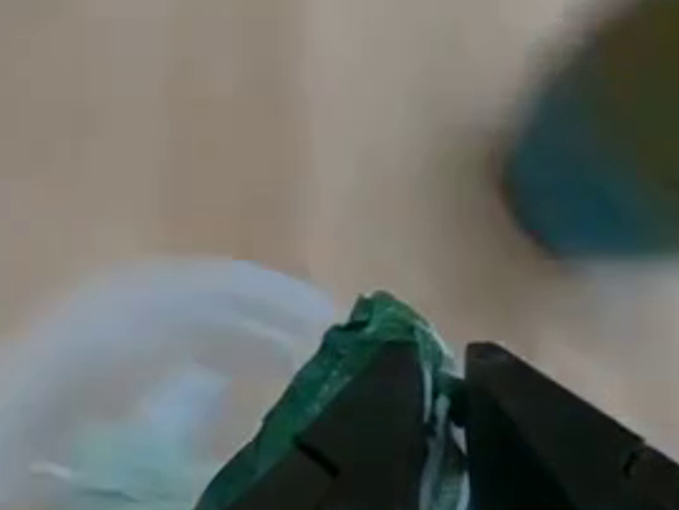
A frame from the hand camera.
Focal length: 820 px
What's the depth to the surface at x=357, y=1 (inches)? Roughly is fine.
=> 12 inches
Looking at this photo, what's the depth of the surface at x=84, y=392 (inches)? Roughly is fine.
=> 8 inches
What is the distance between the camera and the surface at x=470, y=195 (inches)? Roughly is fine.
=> 12 inches
